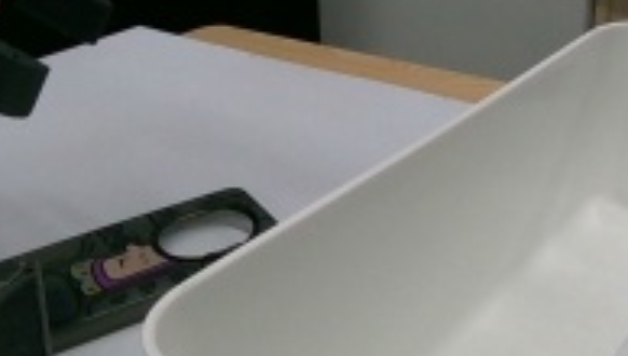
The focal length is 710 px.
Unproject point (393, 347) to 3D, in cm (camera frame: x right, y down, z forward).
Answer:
(2.9, 6.2, 25.2)

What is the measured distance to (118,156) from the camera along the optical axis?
1.595ft

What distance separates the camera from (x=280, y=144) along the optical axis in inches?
18.75

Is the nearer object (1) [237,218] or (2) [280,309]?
(2) [280,309]

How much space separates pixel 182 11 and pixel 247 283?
1.446 meters

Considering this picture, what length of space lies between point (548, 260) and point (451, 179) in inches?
3.88

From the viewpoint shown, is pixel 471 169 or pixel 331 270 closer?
pixel 331 270

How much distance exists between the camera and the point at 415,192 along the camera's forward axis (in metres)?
0.237

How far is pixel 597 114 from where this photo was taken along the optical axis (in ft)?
1.094

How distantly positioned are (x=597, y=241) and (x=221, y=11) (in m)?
1.421

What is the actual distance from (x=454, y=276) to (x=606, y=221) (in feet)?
0.379

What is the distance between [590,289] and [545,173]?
0.179 feet

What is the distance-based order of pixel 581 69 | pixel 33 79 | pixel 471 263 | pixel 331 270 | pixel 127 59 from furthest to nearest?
pixel 127 59, pixel 581 69, pixel 471 263, pixel 33 79, pixel 331 270

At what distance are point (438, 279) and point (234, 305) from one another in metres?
0.104

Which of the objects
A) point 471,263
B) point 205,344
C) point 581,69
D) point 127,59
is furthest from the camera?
point 127,59

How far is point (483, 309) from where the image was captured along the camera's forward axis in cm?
29.1

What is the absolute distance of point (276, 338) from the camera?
0.663 feet

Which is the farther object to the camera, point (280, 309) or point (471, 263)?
point (471, 263)

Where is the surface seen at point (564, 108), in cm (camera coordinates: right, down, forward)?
(11.0, -3.0, 30.9)

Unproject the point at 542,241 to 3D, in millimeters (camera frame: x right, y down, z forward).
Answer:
(107, 30, 325)

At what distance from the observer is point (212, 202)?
1.280ft

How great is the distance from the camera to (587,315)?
28.5 centimetres

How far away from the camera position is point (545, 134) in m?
0.302
